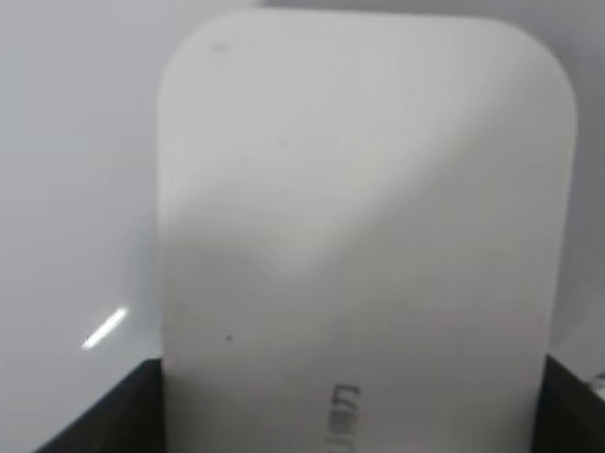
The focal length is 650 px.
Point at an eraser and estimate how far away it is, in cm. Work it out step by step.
Position in the image: (360, 274)
Edges: (162, 308), (552, 308)
Size in the image = 552 - 162 = 390 px
True size ≈ 5.9 cm
Distance from the camera = focal length * true size / size in the image = 650 * 5.9 / 390 = 9.8 cm
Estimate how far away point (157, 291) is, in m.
0.144
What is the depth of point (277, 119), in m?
0.094
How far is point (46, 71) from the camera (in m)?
0.132
